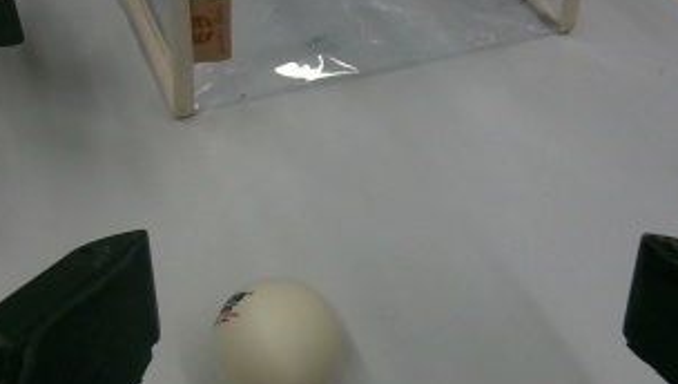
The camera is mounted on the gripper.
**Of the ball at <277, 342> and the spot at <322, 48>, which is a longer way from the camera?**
Looks like the spot at <322, 48>.

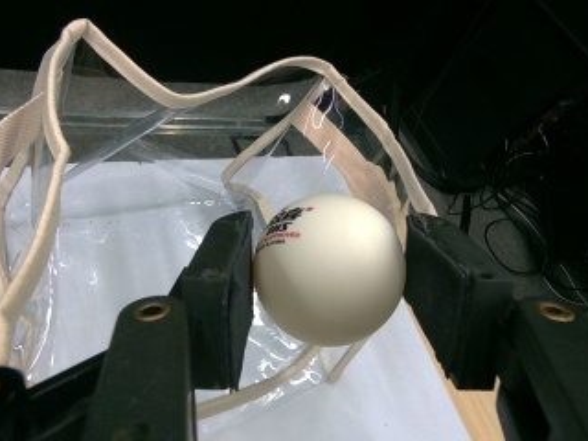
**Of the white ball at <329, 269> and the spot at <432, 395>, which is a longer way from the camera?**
Looks like the spot at <432, 395>.

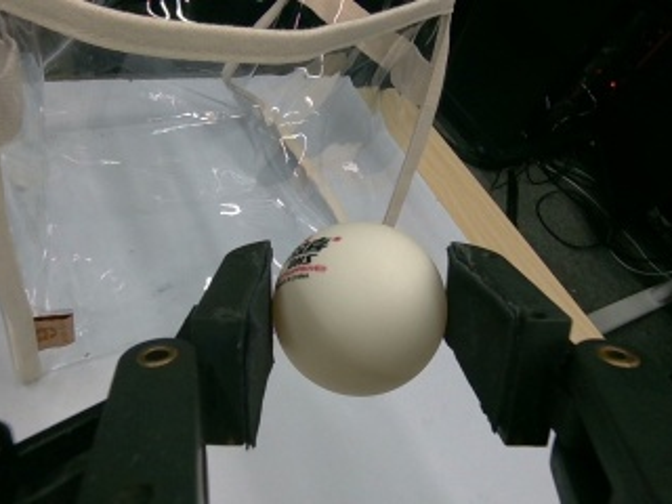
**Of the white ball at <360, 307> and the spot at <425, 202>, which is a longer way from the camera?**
Looks like the spot at <425, 202>.

